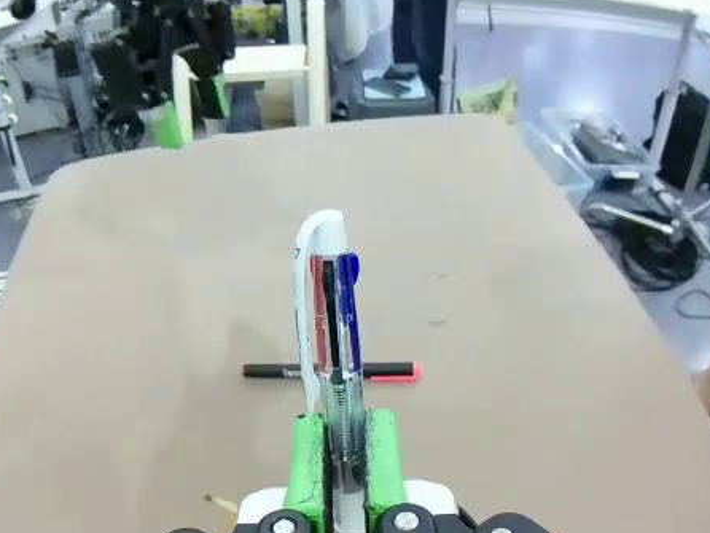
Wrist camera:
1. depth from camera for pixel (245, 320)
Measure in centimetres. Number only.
46.6
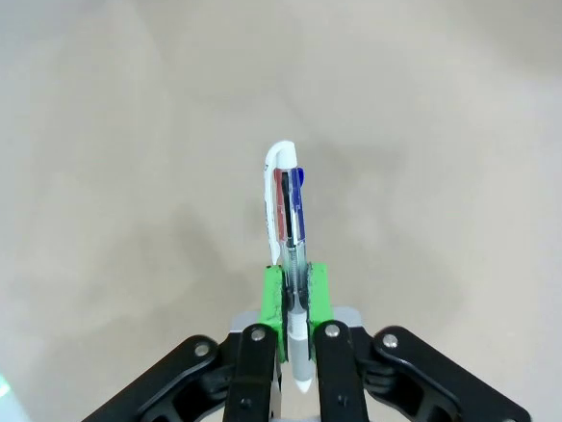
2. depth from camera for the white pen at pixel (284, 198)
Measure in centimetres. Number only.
12.6
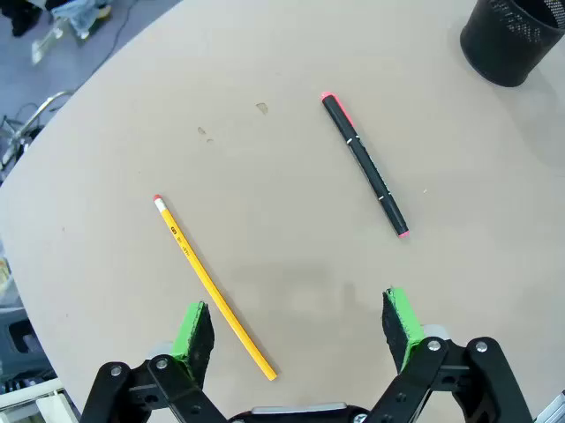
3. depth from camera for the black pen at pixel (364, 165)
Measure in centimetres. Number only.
24.2
